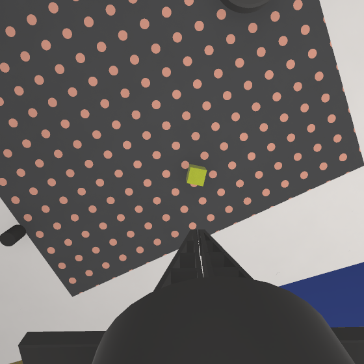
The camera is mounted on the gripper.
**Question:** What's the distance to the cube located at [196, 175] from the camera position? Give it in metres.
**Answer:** The camera is 0.355 metres from the cube located at [196, 175].

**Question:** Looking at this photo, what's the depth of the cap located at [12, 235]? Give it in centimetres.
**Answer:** Looks like 36.3 centimetres.

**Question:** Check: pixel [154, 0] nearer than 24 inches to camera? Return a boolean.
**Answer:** True

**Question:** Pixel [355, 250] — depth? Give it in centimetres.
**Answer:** Roughly 42.9 centimetres.

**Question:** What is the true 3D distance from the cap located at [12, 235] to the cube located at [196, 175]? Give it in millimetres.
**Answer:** Estimated: 287 millimetres.

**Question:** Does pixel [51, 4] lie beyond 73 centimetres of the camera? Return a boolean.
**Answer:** False

